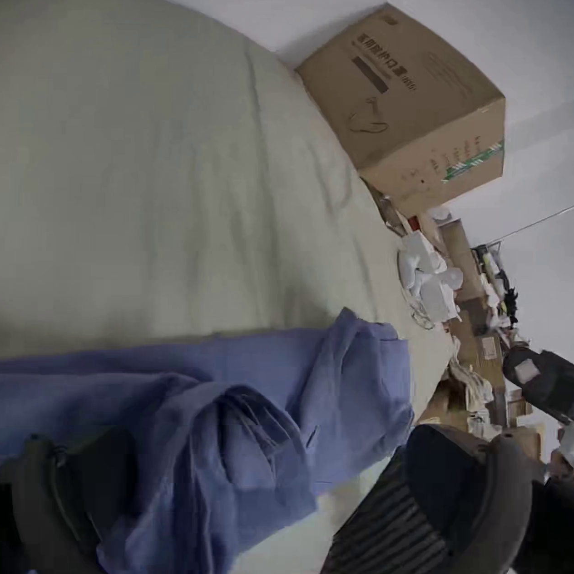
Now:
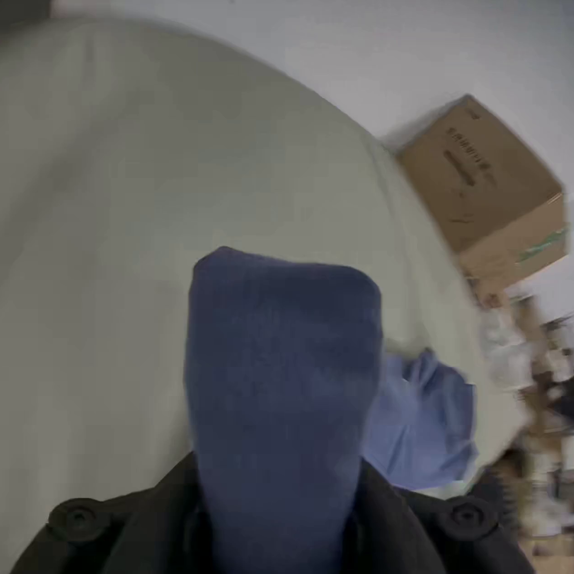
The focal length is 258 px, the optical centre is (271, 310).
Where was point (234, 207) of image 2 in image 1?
out of view
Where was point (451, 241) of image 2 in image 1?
[355, 156]
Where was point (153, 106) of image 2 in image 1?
out of view
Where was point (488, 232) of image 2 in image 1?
[404, 142]
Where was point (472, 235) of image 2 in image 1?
[383, 145]
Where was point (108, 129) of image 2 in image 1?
out of view
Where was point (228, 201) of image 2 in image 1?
out of view
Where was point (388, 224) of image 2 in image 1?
[239, 119]
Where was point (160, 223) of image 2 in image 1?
out of view
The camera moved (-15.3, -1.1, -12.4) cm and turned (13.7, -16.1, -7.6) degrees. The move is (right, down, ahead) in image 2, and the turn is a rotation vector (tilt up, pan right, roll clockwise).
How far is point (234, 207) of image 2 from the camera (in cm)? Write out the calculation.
In image 1: out of view, so can't triangulate
Estimated depth ≈ 24.7 cm
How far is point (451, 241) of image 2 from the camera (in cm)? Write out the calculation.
In image 1: (355, 156)
Lens distortion: too large to triangulate
Estimated depth ≈ 73.4 cm
